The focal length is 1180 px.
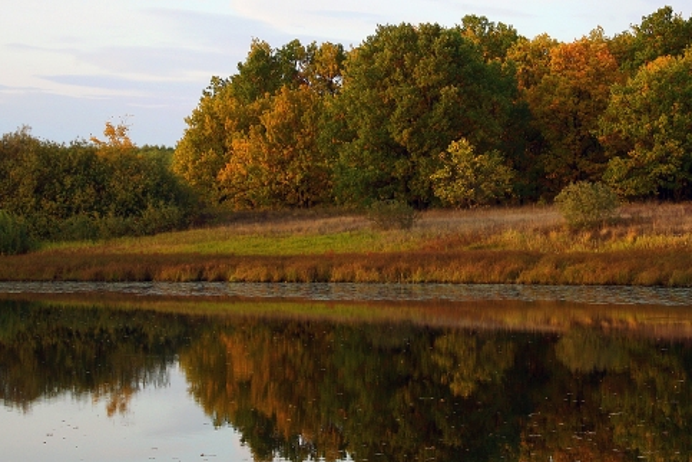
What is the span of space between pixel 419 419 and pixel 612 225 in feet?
95.2

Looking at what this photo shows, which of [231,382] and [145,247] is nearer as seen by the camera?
[231,382]

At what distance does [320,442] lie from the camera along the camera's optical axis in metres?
15.7

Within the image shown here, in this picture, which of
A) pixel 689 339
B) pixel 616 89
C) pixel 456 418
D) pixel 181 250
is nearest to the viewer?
pixel 456 418

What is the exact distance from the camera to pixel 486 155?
202ft

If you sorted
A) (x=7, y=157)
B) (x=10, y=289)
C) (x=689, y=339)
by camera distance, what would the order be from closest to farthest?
(x=689, y=339)
(x=10, y=289)
(x=7, y=157)

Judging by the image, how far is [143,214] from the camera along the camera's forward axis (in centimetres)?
5390

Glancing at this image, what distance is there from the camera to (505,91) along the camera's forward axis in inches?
2746

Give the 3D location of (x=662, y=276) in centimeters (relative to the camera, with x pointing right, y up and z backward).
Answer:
(962, -138, -3531)

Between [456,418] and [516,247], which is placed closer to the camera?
[456,418]

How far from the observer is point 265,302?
34.1 metres

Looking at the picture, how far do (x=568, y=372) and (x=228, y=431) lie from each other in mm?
6604

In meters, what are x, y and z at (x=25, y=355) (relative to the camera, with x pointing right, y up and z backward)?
(-6.55, -2.52, -24.73)

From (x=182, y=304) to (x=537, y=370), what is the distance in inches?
601

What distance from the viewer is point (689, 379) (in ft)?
63.5

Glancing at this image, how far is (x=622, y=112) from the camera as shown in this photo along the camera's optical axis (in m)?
66.1

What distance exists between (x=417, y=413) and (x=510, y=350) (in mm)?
6366

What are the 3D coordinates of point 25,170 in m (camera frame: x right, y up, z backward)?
(-14.70, 2.82, -55.10)

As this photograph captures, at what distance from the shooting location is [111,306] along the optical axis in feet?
112

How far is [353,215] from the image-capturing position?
56.8m

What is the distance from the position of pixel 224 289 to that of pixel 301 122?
37.9m

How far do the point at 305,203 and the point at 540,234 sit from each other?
31.1 m

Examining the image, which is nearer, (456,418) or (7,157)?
(456,418)
